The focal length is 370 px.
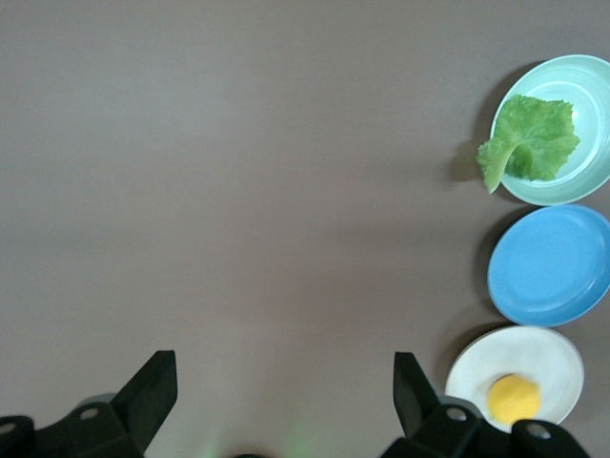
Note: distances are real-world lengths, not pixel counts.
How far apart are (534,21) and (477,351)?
49.0 cm

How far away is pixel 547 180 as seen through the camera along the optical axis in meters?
0.521

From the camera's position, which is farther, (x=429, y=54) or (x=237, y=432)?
(x=237, y=432)

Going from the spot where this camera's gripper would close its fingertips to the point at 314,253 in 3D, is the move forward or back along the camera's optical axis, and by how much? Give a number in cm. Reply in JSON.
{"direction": "forward", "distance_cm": 40.6}

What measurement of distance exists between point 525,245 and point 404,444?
1.867 feet

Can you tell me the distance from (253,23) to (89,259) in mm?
423

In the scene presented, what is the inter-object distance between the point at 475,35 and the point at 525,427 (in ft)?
1.739

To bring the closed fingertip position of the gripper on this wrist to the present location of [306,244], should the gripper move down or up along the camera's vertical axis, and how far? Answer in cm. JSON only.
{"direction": "up", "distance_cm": 4.5}

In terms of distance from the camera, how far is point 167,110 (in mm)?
511

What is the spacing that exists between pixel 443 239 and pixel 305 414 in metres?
0.389

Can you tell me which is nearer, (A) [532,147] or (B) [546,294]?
(A) [532,147]

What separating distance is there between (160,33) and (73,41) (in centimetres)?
11.6

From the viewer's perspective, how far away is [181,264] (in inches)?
22.58

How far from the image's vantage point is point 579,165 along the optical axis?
0.529 metres

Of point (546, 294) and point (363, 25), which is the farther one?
point (546, 294)

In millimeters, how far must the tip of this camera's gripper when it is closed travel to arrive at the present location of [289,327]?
452

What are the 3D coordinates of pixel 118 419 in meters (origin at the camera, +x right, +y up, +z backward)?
(-0.056, -0.055, -0.108)

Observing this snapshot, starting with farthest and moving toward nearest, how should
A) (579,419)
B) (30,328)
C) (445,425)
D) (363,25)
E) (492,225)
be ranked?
(579,419)
(30,328)
(492,225)
(363,25)
(445,425)

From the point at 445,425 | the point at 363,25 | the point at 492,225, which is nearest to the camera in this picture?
the point at 445,425

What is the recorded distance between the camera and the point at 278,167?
533 millimetres

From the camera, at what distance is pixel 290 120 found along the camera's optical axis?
0.516 metres

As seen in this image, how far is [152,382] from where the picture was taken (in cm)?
13.0

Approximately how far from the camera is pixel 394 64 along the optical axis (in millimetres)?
499

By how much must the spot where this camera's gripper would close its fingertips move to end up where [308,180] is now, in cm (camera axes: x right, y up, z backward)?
(1.1, 13.8, -37.4)

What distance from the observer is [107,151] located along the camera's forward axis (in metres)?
0.525

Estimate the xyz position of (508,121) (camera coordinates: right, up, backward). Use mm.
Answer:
(272, 151, -498)

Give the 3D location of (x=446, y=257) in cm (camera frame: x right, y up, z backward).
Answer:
(21.6, -3.7, -57.6)
